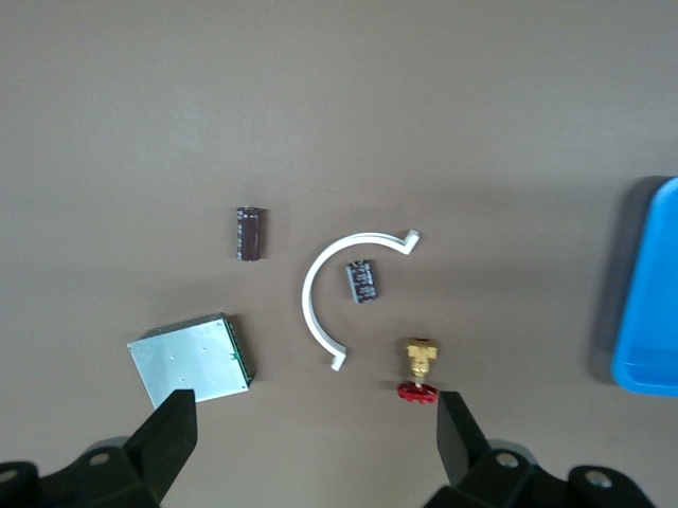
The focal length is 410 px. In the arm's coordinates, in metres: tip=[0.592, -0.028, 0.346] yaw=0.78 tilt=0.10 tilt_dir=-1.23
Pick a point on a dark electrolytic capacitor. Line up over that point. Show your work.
Dark electrolytic capacitor: at (248, 216)
Where the gripper would land: (346, 258)
Gap right in the picture: about -0.111 m
Gap up in the picture: about 0.055 m
Picture right, in the arm's axes = (cos(yaw), sin(yaw)) = (cos(0.78), sin(0.78)) = (0.711, 0.703)
Picture up, in the arm's axes = (-sin(yaw), cos(yaw)) = (-0.703, 0.711)
Move = gap right * picture right + gap up * picture up = -0.111 * (0.711, 0.703) + 0.055 * (-0.703, 0.711) = (-0.118, -0.039) m
New position = tip + move = (0.592, -0.028) + (-0.118, -0.039) = (0.474, -0.067) m
Distance to move = sqrt((-0.118)^2 + (-0.039)^2) = 0.124 m
Already lined up (within 0.02 m)? 0.124 >= 0.02, so no
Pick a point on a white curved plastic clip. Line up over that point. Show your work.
White curved plastic clip: at (404, 246)
Where the gripper would land: (346, 258)
Gap right in the picture: about 0.068 m
Gap up in the picture: about 0.018 m
Picture right, in the arm's axes = (cos(yaw), sin(yaw)) = (cos(0.78), sin(0.78)) = (0.711, 0.703)
Picture up, in the arm's axes = (-sin(yaw), cos(yaw)) = (-0.703, 0.711)
Move = gap right * picture right + gap up * picture up = 0.068 * (0.711, 0.703) + 0.018 * (-0.703, 0.711) = (0.036, 0.061) m
New position = tip + move = (0.592, -0.028) + (0.036, 0.061) = (0.628, 0.033) m
Distance to move = sqrt(0.036^2 + 0.061^2) = 0.071 m
Already lined up (within 0.02 m)? 0.071 >= 0.02, so no
